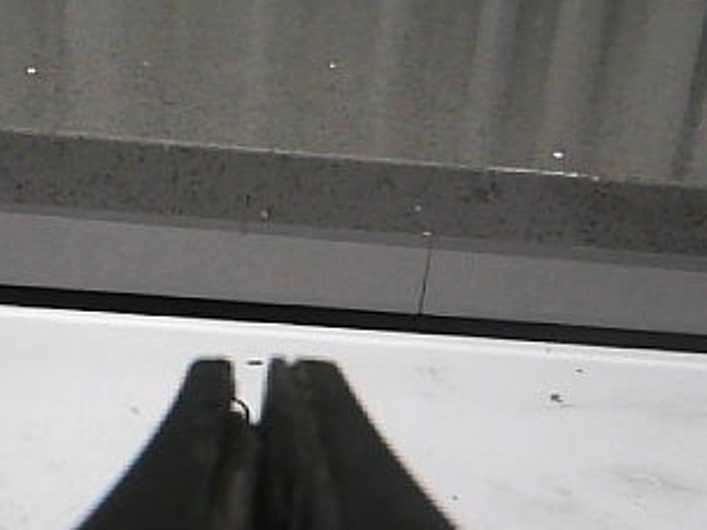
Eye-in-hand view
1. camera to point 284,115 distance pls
Roughly 0.630 meters.
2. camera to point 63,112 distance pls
Roughly 0.584 meters.
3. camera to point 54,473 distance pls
Roughly 0.456 meters.
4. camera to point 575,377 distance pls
Roughly 0.590 meters.
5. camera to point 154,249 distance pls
Roughly 0.586 meters.
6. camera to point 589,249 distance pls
Roughly 0.607 meters.
